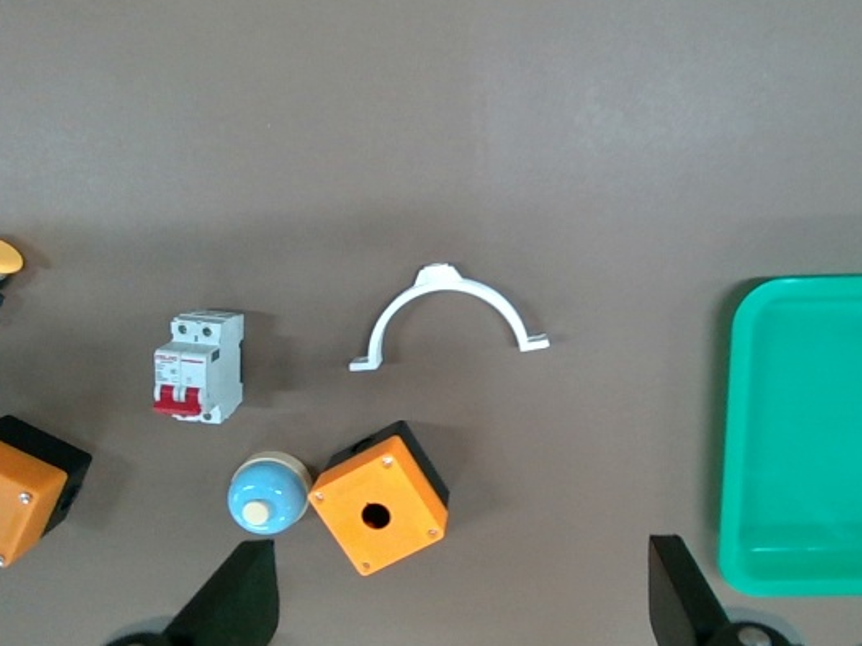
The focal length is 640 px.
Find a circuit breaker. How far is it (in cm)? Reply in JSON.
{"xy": [200, 363], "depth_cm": 43.0}
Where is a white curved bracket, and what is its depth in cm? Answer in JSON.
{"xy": [437, 275], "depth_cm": 46.5}
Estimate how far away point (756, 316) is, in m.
0.459
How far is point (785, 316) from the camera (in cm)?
48.7
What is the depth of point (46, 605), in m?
0.552
